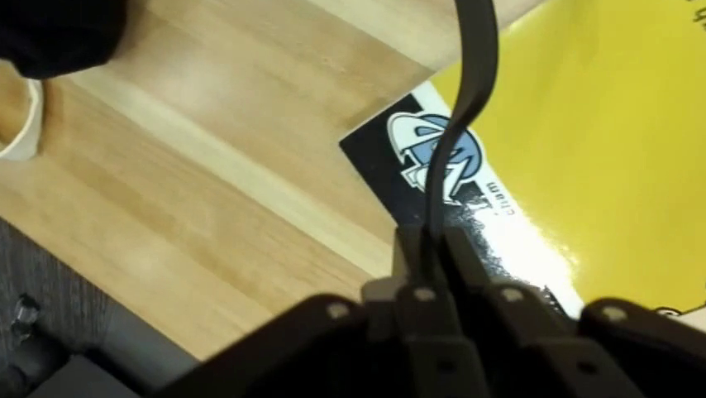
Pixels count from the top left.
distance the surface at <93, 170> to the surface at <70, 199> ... 4.4 cm
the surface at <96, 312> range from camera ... 233.7 cm
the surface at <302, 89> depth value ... 33.2 cm
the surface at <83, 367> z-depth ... 230.5 cm
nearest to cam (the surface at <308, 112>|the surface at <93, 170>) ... the surface at <308, 112>
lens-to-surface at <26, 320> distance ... 258.5 cm
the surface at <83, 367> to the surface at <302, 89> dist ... 233.3 cm
